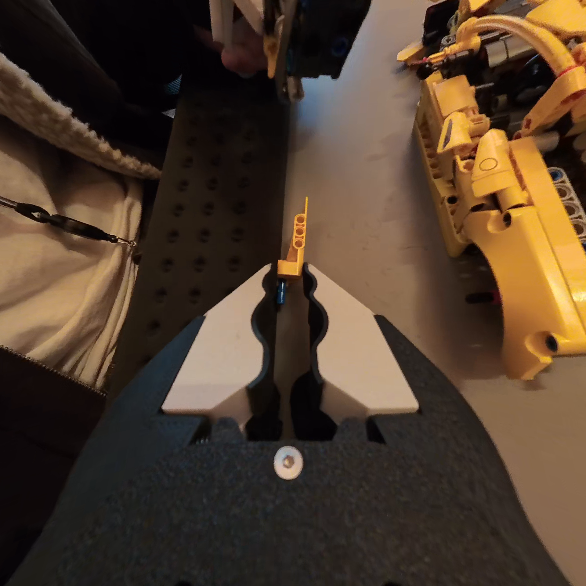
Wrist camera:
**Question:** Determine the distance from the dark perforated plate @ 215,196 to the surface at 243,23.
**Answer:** 104 millimeters

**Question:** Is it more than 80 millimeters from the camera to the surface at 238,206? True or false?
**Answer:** true

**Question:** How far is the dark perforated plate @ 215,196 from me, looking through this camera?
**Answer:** About 176 millimeters from the camera.

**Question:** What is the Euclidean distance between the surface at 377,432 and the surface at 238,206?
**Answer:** Roughly 157 millimeters.

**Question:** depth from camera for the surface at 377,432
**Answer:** The surface at 377,432 sits about 60 millimeters away.

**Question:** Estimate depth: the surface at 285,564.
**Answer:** Depth: 38 millimeters.

